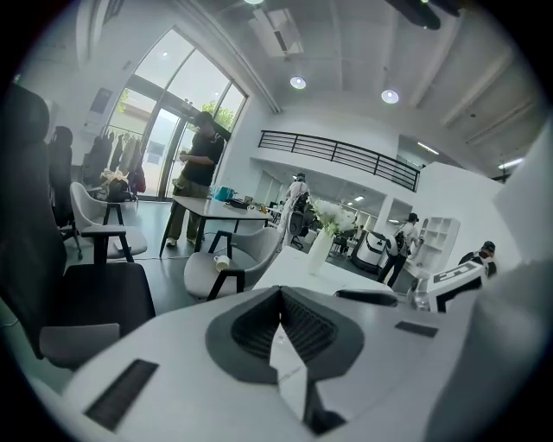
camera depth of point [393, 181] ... 3.18 m
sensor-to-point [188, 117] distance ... 2.50 m
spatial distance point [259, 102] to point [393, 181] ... 5.50 m
